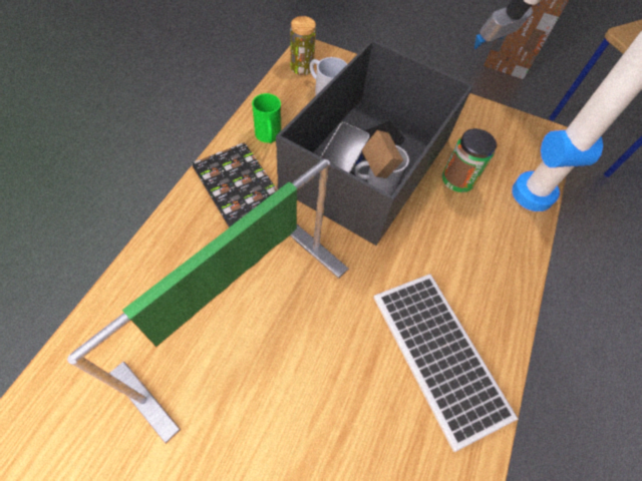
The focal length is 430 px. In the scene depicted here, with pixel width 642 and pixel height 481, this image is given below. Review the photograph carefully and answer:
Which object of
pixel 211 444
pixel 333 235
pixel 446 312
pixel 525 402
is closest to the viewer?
pixel 211 444

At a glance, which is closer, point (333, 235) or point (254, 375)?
point (254, 375)

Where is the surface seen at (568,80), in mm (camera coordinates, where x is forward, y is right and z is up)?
(2252, 1307, 846)

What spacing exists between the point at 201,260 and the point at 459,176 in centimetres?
63.8

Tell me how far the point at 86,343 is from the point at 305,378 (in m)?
0.388

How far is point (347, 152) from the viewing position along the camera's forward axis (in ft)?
3.023

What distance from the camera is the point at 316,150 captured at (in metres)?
1.034

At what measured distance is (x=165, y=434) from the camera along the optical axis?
0.693m

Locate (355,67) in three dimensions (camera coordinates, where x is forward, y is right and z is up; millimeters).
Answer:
(984, 80, 400)

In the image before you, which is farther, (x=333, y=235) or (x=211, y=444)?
(x=333, y=235)

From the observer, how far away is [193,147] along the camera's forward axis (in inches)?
72.91

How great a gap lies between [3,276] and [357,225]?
1.349m

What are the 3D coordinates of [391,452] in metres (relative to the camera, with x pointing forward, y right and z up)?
(0.713, 0.118, -0.355)

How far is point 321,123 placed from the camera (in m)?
0.980

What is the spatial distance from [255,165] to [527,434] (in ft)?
3.882

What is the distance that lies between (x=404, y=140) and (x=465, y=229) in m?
0.281

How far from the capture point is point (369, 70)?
41.62 inches

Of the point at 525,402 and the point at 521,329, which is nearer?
the point at 521,329

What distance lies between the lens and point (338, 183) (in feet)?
2.704

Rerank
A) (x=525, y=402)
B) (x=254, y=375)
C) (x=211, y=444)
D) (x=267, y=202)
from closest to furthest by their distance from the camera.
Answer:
1. (x=267, y=202)
2. (x=211, y=444)
3. (x=254, y=375)
4. (x=525, y=402)

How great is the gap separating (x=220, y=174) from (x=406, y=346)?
550 millimetres

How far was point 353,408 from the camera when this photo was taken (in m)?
0.744

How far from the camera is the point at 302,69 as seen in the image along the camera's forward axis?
3.772 ft
